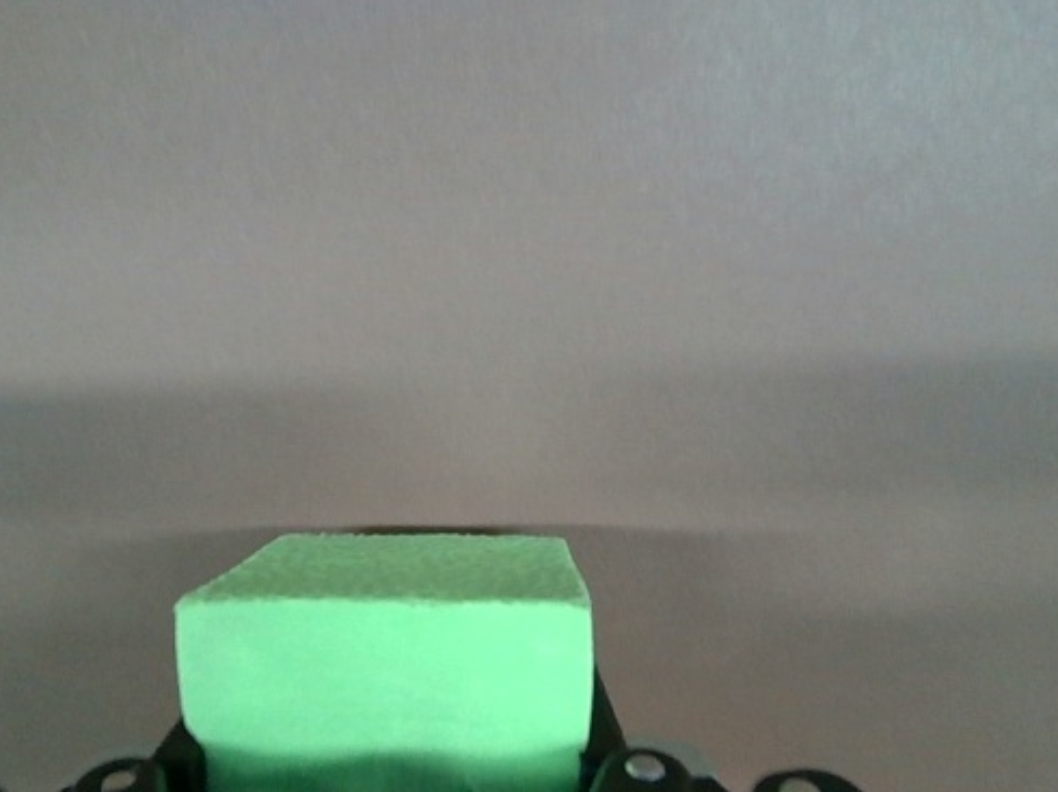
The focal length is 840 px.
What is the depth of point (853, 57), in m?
0.18
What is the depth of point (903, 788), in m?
0.21
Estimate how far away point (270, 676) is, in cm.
11.7
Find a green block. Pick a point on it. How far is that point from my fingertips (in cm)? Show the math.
Where the fingertips would meet: pixel (407, 685), depth ≈ 16.4 cm
Green block: pixel (387, 689), depth ≈ 11.6 cm
Ahead = object depth - fingertip depth = 11.6 - 16.4 = -4.8 cm
Right of the fingertips ≈ 0.0 cm
Down from the fingertips ≈ -1.7 cm
Straight-line distance = √(ahead² + right² + down²) = √((-4.8)² + 0.0² + (-1.7)²) = 5.1 cm
